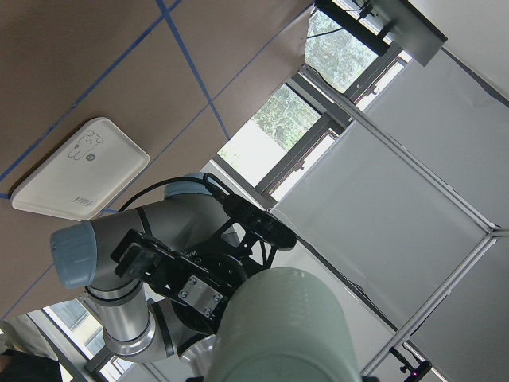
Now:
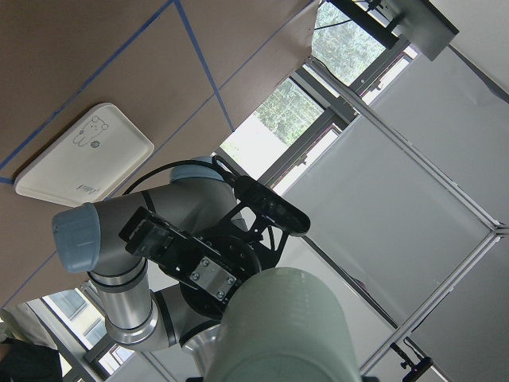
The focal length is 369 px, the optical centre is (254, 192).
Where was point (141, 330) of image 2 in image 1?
[138, 342]
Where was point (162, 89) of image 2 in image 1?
[156, 102]
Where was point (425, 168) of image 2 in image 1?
[420, 172]
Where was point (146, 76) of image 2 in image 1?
[140, 89]
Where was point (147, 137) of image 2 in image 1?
[142, 149]
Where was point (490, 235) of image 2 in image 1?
[486, 237]
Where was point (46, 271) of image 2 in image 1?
[44, 283]
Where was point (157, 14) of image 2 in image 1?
[149, 30]
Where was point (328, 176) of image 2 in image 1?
[325, 181]
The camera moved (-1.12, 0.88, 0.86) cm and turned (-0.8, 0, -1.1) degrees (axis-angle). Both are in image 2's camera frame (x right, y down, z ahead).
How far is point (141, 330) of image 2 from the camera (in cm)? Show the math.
Match in image 1: (138, 342)
Lens distortion: small
With the camera's turn undone = (138, 342) rotated by (0.8, 0, 1.1) degrees = (136, 334)
Disparity in x = 136 - 141 = -5 px, too small to triangulate
Depth by eye: about 61.6 cm
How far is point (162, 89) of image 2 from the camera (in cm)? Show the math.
Match in image 1: (156, 102)
Lens distortion: small
With the camera's turn undone = (156, 102) rotated by (0.8, 0, 1.1) degrees = (157, 95)
Disparity in y = 95 - 89 = 6 px, too small to triangulate
Depth by eye: about 75.8 cm
